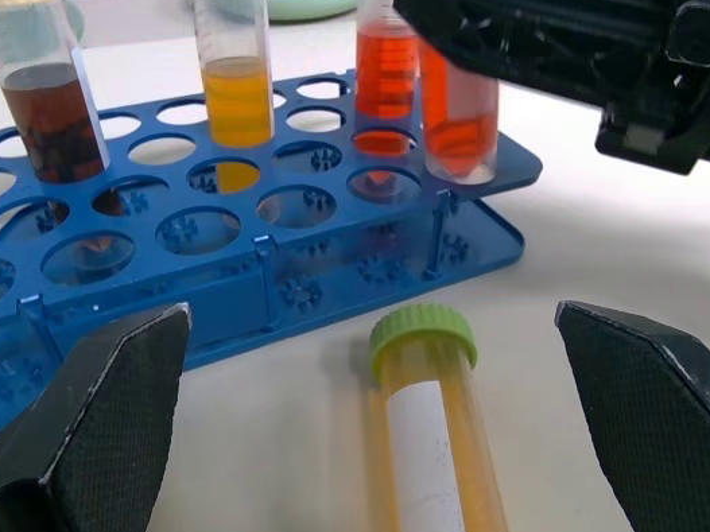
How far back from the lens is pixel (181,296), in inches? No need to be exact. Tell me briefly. The distance between the lens and pixel (181,296) is 7in.
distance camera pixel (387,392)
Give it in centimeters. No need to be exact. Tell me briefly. From where the picture was taken, pixel (387,392) is about 16cm away.
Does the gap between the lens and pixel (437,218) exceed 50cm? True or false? False.
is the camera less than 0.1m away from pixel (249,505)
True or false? False.
